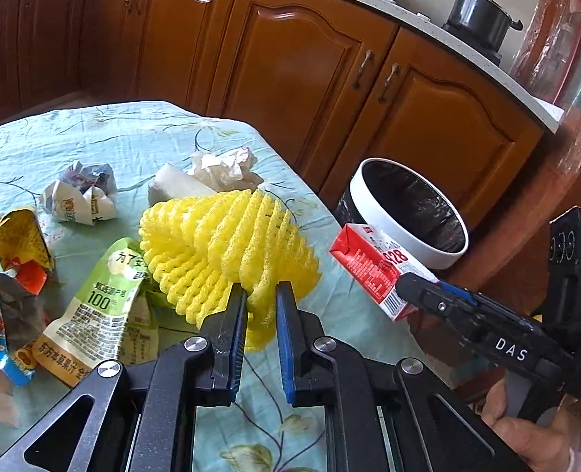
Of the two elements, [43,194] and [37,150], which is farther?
[37,150]

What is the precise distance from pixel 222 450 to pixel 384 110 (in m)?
0.729

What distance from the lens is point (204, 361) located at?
7.0 cm

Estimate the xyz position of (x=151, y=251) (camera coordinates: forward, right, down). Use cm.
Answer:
(15.0, -7.9, 1.0)

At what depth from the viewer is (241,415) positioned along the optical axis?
15.7 cm

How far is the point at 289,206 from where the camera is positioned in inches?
12.14

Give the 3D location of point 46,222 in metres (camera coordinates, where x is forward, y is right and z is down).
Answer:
(0.184, -0.213, -0.008)

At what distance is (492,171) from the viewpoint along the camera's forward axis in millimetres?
594

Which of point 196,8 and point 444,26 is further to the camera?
point 196,8

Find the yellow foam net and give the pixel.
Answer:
(225,256)

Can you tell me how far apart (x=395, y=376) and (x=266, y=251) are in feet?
0.244

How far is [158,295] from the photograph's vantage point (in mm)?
171

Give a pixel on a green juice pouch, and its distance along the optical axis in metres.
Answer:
(100, 307), 0.147 metres

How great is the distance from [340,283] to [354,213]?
129 millimetres

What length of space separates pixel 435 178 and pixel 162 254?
0.725m

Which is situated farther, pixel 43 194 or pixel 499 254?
pixel 499 254

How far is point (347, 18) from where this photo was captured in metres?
0.534

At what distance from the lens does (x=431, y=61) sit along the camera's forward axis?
1.706ft

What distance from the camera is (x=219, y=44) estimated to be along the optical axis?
0.696 meters
